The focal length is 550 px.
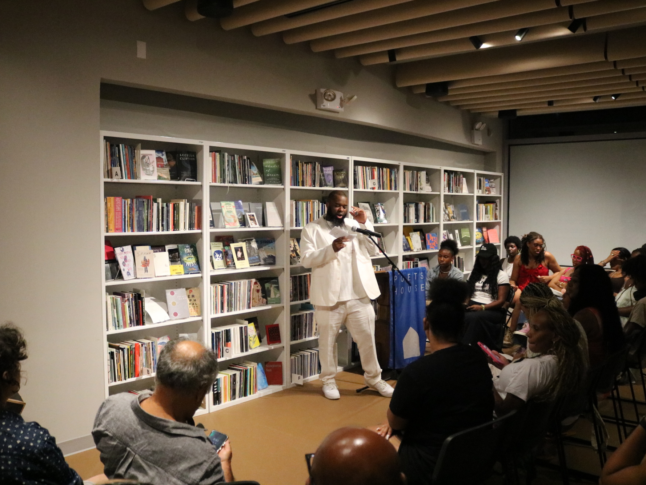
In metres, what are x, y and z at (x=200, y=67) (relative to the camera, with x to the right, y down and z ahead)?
(-0.97, -1.39, 4.37)

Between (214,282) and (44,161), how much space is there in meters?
1.86

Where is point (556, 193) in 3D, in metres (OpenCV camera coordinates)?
(3.75, -0.78, 8.85)

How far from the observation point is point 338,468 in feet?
3.77

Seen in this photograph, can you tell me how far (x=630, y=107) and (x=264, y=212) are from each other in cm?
623

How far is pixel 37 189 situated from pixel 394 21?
9.26 ft

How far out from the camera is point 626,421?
14.0 ft

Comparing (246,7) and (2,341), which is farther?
(246,7)

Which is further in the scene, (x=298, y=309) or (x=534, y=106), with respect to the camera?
(x=534, y=106)

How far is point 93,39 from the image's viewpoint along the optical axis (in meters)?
3.73

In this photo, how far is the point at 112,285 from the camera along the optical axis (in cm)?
425

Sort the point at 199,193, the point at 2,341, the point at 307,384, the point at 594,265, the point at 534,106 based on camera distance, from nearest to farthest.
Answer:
the point at 2,341 → the point at 594,265 → the point at 199,193 → the point at 307,384 → the point at 534,106

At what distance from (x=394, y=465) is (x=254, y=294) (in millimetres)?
3935

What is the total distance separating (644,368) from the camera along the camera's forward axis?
18.5 feet

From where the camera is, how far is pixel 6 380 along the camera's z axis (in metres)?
1.76

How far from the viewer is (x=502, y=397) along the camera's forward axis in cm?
284

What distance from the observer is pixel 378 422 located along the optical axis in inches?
171

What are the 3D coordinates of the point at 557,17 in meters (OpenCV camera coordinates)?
(1.79, -1.72, 4.23)

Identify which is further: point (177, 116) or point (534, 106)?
point (534, 106)

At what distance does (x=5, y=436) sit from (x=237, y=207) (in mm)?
3391

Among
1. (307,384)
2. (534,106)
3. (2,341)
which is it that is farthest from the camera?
(534,106)

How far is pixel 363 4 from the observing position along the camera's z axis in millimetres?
3966

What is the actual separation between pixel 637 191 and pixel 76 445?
802 cm
